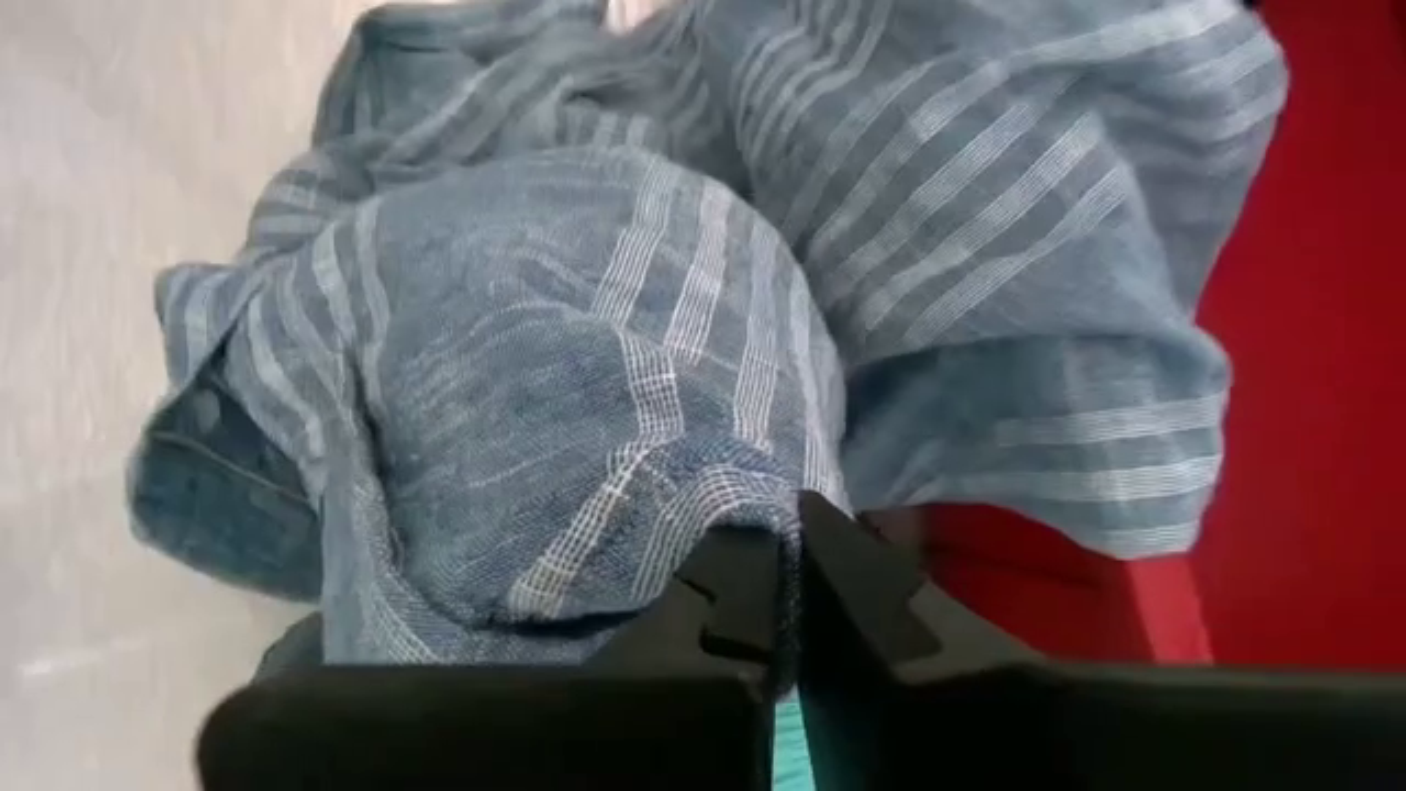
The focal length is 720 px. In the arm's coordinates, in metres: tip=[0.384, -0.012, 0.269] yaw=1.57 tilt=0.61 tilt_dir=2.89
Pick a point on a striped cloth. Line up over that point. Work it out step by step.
Striped cloth: at (910, 227)
Going straight down, the gripper lands at: (643, 549)
Offset right in the picture: about 0.071 m
Offset up in the picture: about 0.098 m
Picture right, in the arm's axes = (cos(yaw), sin(yaw)) = (cos(1.57), sin(1.57)) = (0.001, 1.000)
Picture up, in the arm's axes = (-sin(yaw), cos(yaw)) = (-1.000, 0.001)
Move = offset right * picture right + offset up * picture up = 0.071 * (0.001, 1.000) + 0.098 * (-1.000, 0.001) = (-0.098, 0.071) m
Goal = tip + move = (0.384, -0.012) + (-0.098, 0.071) = (0.286, 0.059) m
Length of the move = sqrt((-0.098)^2 + 0.071^2) = 0.121 m
Lined up to begin with (within 0.02 m)? 0.121 >= 0.02, so no
